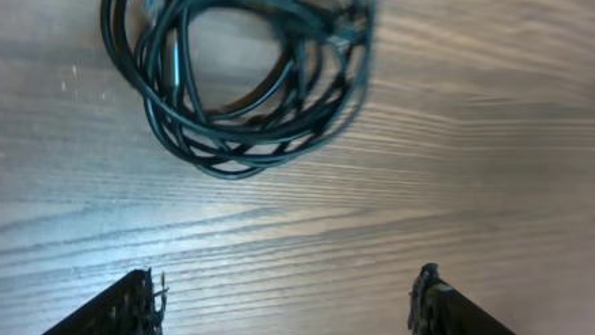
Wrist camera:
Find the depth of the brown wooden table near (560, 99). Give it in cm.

33.2 centimetres

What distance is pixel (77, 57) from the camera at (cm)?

22.8 centimetres

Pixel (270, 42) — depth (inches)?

10.0 inches

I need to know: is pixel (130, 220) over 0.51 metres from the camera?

No

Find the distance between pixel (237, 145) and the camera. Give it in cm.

27.0 centimetres

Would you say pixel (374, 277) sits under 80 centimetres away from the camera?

Yes

